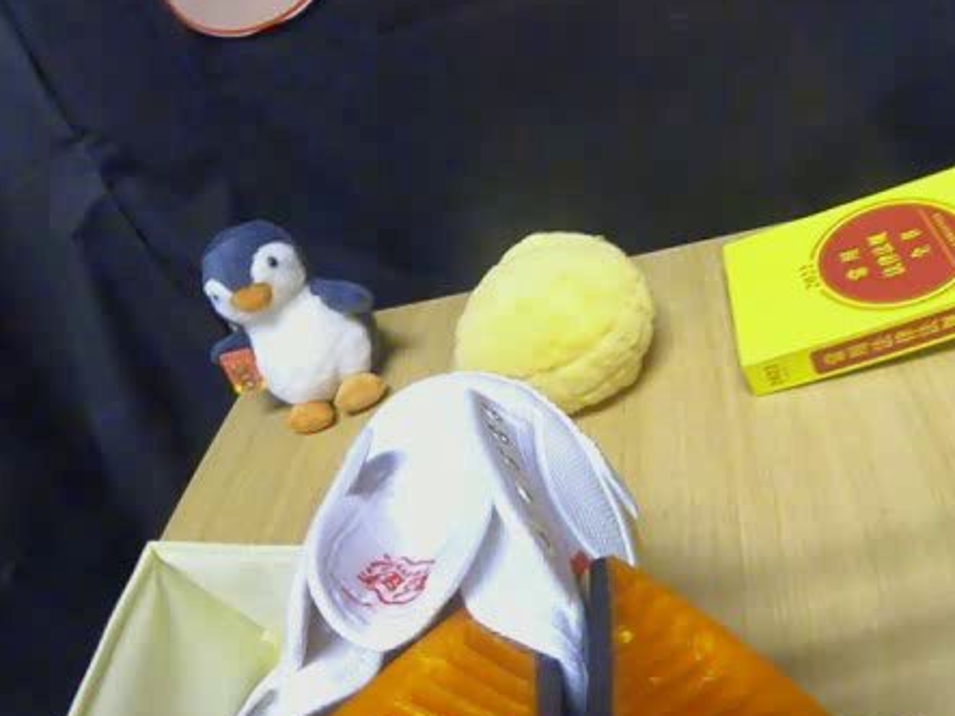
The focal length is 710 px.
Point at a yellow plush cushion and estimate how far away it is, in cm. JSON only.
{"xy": [555, 328], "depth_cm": 52.5}
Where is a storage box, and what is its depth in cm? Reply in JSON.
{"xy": [190, 641], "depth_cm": 33.1}
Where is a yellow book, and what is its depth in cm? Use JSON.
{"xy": [938, 259], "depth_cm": 50.7}
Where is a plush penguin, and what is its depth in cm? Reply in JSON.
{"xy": [296, 313], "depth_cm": 63.0}
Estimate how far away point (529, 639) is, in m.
0.11
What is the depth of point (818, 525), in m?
0.42
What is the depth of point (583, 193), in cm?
81.2
